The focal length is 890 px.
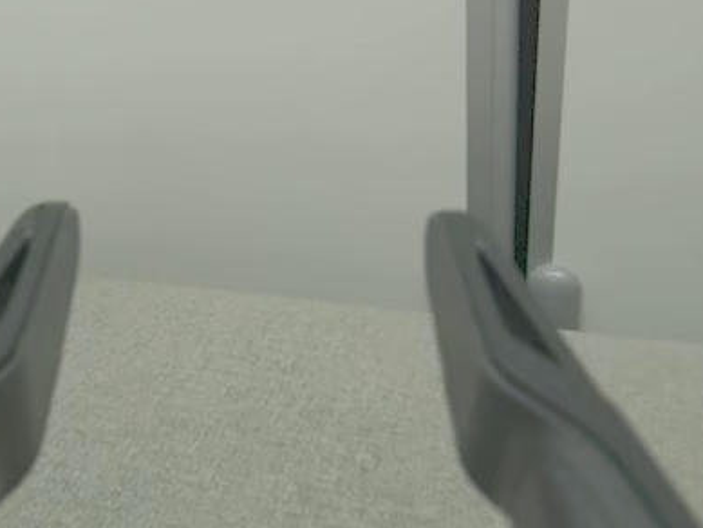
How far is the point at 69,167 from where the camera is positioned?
774 millimetres

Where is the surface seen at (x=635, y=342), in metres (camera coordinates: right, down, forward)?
(0.127, 0.034, 0.421)

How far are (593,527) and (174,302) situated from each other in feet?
1.28

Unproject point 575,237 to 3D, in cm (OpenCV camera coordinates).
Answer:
(16.4, -2.2, 67.9)

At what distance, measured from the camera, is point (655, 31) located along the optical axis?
1.939 feet

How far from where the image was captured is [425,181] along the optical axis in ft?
2.26

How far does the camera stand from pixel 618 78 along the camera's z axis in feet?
2.01

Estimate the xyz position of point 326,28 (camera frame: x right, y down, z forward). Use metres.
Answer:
(-0.020, -0.177, 0.649)

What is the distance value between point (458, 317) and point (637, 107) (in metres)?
0.57

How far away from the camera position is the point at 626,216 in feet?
2.16

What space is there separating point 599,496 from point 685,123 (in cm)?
58.9

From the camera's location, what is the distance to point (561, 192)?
0.66 m

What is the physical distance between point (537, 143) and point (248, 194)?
0.24 m

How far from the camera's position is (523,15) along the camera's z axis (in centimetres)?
62.2

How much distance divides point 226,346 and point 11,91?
1.536 feet

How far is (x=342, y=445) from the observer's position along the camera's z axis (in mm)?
331

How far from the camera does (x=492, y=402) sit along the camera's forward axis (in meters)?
0.09

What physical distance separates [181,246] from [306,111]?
0.601 feet
